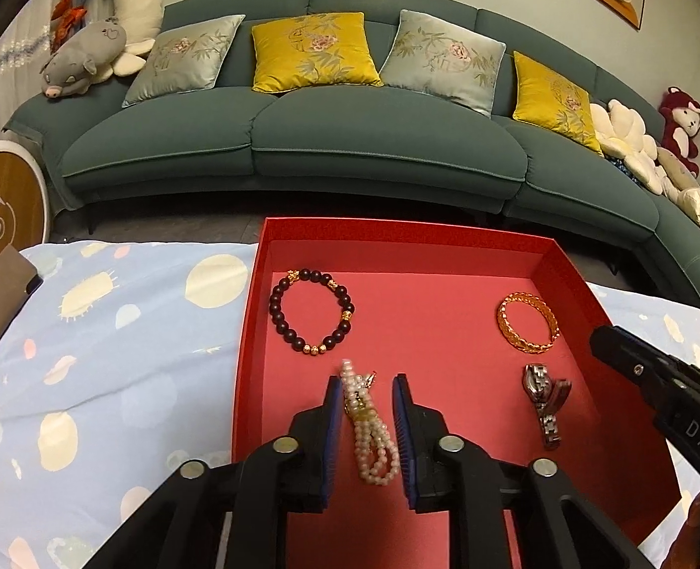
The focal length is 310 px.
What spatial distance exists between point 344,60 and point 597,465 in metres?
1.114

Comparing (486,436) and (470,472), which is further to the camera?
(486,436)

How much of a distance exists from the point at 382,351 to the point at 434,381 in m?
0.038

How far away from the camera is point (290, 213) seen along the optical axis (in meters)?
0.982

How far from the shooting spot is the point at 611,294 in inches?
10.21

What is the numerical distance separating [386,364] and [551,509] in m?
0.142

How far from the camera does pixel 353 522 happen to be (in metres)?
0.115

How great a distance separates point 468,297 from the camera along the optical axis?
0.229 metres

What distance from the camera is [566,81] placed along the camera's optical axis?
0.837 metres

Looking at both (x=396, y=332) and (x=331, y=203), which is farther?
(x=331, y=203)

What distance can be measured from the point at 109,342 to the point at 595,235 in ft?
3.884

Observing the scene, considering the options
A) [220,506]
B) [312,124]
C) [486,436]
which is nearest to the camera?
[220,506]

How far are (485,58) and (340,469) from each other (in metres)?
1.242

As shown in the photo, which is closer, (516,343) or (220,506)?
(220,506)

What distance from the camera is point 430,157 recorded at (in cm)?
66.3

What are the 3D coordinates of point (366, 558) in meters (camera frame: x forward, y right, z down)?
(0.102, 0.005, 0.128)

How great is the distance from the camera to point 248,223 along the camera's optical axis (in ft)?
3.061

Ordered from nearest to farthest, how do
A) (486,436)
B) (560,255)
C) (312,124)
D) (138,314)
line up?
(486,436), (138,314), (560,255), (312,124)

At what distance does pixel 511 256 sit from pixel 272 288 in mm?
194

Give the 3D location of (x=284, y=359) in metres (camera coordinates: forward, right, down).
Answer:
(0.178, -0.039, 0.044)

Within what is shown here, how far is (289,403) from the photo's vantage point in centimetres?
15.8

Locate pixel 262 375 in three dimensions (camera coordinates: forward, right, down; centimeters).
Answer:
(16.3, -5.0, 5.0)

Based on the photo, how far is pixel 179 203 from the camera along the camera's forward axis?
1.009m
